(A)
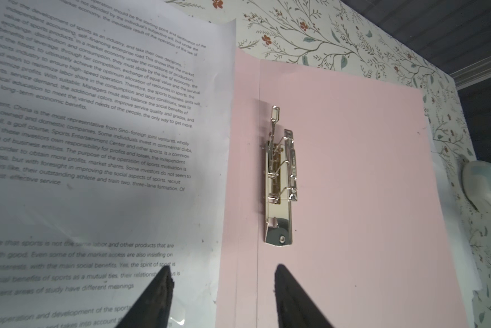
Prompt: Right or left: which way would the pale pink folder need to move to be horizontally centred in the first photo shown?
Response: left

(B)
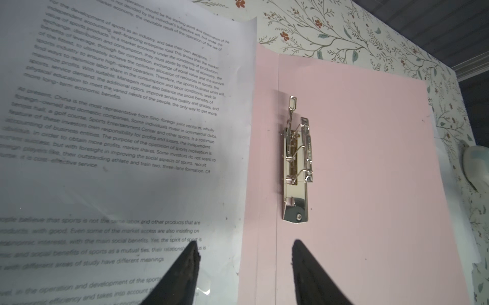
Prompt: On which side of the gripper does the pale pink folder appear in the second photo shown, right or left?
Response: right

